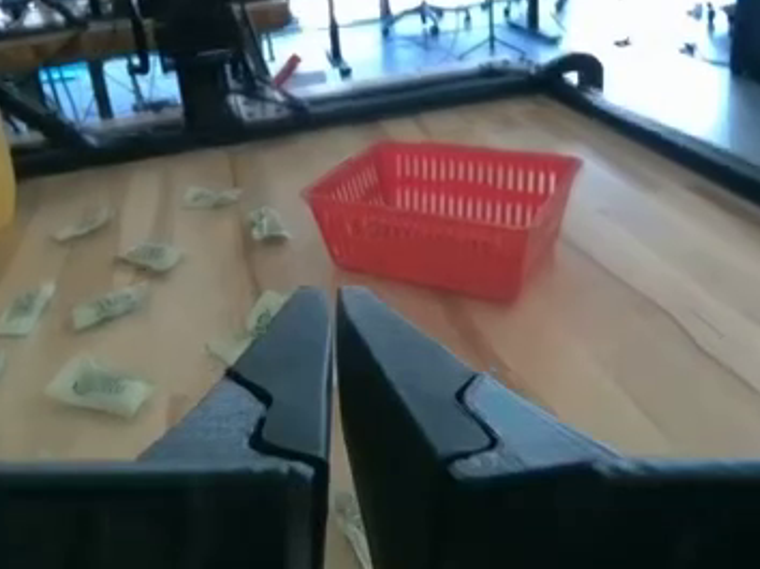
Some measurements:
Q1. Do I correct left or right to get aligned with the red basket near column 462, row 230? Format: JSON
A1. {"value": "right"}

